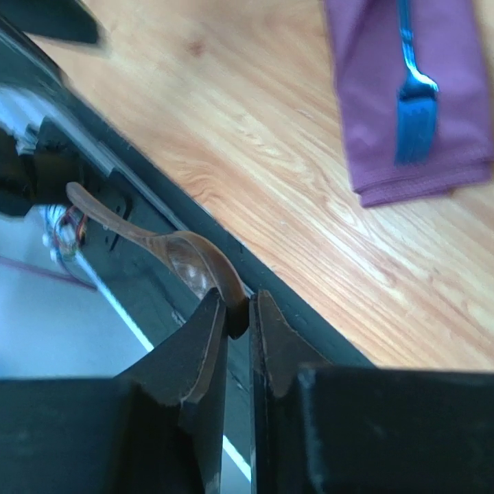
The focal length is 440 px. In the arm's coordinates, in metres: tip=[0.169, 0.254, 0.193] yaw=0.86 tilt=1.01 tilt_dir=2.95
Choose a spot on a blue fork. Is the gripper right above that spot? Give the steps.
Blue fork: pixel (417, 95)
Going straight down, the gripper lands at: (409, 257)
Offset right in the image ≈ 0.011 m
Offset up in the image ≈ 0.099 m
Image right, in the arm's axes = (cos(yaw), sin(yaw)) = (cos(0.86), sin(0.86)) = (0.652, 0.758)
Image up, in the arm's axes = (-sin(yaw), cos(yaw)) = (-0.758, 0.652)
Move = offset right × image right + offset up × image up = 0.011 × (0.652, 0.758) + 0.099 × (-0.758, 0.652) = (-0.068, 0.073) m
New position = tip + move = (0.169, 0.254) + (-0.068, 0.073) = (0.101, 0.327) m
Length of the move = √((-0.068)² + 0.073²) = 0.100 m
Lined up (within 0.02 m)? 0.100 ≥ 0.02, so no
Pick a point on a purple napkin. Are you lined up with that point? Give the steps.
Purple napkin: pixel (463, 69)
Going straight down, the gripper lands at: (409, 257)
Offset right in the image ≈ 0.035 m
Offset up in the image ≈ 0.109 m
Image right, in the arm's axes = (cos(yaw), sin(yaw)) = (cos(0.86), sin(0.86)) = (0.652, 0.758)
Image up, in the arm's axes = (-sin(yaw), cos(yaw)) = (-0.758, 0.652)
Move = offset right × image right + offset up × image up = 0.035 × (0.652, 0.758) + 0.109 × (-0.758, 0.652) = (-0.060, 0.098) m
New position = tip + move = (0.169, 0.254) + (-0.060, 0.098) = (0.109, 0.352) m
Length of the move = √((-0.060)² + 0.098²) = 0.115 m
Lined up (within 0.02 m)? 0.115 ≥ 0.02, so no
